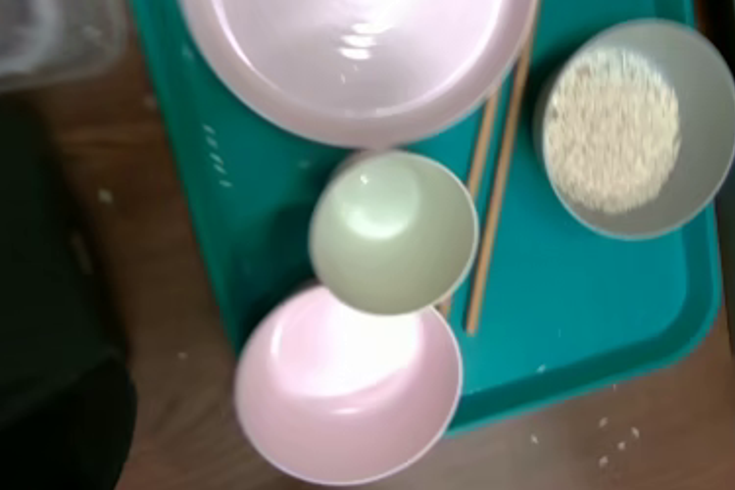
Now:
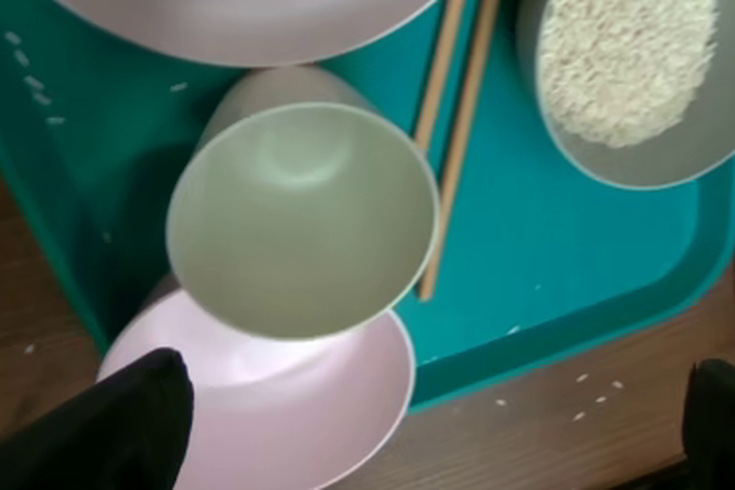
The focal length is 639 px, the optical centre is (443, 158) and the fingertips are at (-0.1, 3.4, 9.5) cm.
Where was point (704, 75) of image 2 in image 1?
[673, 162]
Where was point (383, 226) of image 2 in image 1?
[440, 247]
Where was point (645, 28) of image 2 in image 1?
[625, 127]
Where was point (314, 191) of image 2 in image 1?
[394, 231]
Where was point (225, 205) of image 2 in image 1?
[337, 235]
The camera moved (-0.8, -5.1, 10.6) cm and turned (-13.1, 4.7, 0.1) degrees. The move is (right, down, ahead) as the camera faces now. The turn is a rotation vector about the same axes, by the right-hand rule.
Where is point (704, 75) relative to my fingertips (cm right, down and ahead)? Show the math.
In image 1: (673, 162)
Lens distortion: small
Without the rotation = (673, 162) rotated by (13.1, -4.7, -0.1) degrees = (620, 15)
Shift in x = 620 - 704 = -84 px
Pixels from centre = 620 - 443 = 177 px
Depth = (focal length * move right - pixels from centre * move ahead) / shift = (639 * (-0.8) - 177 * 10.6) / (-84) = (-511.2 - 1876.2) / (-84) = -2387.4 / (-84) = 28.4 cm
Right of the camera = (x - centre x) * depth / focal length = (704 - 443) * 28.4 / 639 = 11.6 cm
Down from the camera = (y - centre y) * depth / focal length = (75 - 158) * 28.4 / 639 = -3.7 cm
Offset = (right, down, depth) - fingertips = (11.6, -3.7, 28.4) - (-0.1, 3.4, 9.5) = (11.7, -7.1, 18.9) cm
Between the fingers? no
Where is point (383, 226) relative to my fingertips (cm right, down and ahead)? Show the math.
In image 1: (440, 247)
Lens distortion: small
Without the rotation = (440, 247) rotated by (13.1, -4.7, -0.1) degrees = (387, 100)
Shift in y = 100 - 226 = -126 px
Pixels from centre = 100 - 158 = -58 px
Depth = (focal length * move down - pixels from centre * move ahead) / shift = (639 * (-5.1) - (-58) * 10.6) / (-126) = (-3258.9 - (-614.8)) / (-126) = -2644.1 / (-126) = 21.0 cm
Right of the camera = (x - centre x) * depth / focal length = (383 - 443) * 21.0 / 639 = -2.0 cm
Down from the camera = (y - centre y) * depth / focal length = (226 - 158) * 21.0 / 639 = 2.2 cm
Offset = (right, down, depth) - fingertips = (-2.0, 2.2, 21.0) - (-0.1, 3.4, 9.5) = (-1.9, -1.2, 11.5) cm
Between the fingers? no
